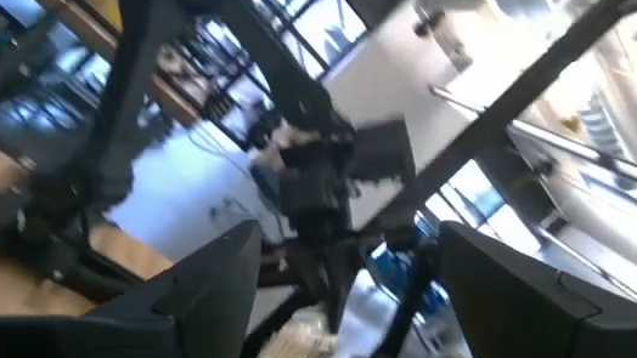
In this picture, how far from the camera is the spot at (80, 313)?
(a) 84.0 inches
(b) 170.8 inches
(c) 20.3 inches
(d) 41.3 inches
(c)

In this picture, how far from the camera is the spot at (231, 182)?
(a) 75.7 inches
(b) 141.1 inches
(b)

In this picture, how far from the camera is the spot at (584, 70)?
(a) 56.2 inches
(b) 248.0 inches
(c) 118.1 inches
(c)

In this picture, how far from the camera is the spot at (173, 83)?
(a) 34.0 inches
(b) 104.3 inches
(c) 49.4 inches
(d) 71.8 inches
(d)

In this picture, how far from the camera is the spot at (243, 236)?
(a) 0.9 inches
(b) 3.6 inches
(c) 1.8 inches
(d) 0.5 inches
(b)

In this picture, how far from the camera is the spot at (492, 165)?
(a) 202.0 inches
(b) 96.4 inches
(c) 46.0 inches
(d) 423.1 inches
(a)

